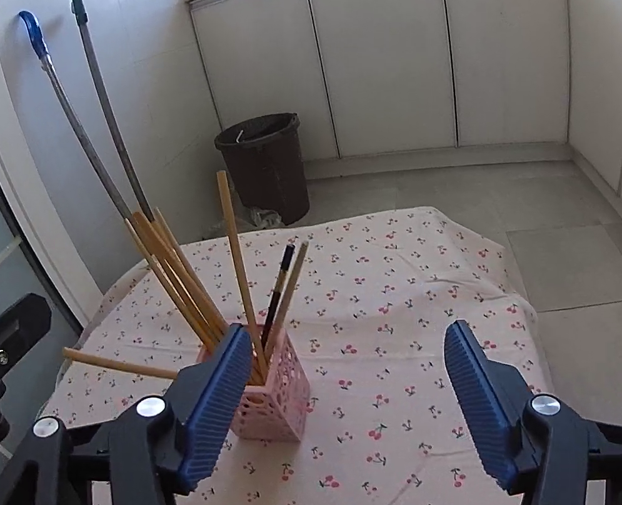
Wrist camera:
<question>How far into the scene is the spot at [237, 102], counting from the camera in centimeters?</question>
<answer>About 122.4 cm</answer>
<question>What's the 3D distance the spot at [119, 375] to the spot at [44, 381] in centimeters?</question>
<answer>About 17.0 cm</answer>
<question>Distance from the spot at [212, 211] to the spot at [68, 492] in centimeters?</question>
<answer>About 120.7 cm</answer>
<question>ok so the spot at [119, 375] and the spot at [154, 375], which one is further away from the camera in this shot</question>
<answer>The spot at [119, 375]</answer>
<question>Give the depth of the spot at [44, 381] relative to the camera. Answer in centimeters.</question>
<answer>About 47.3 cm</answer>
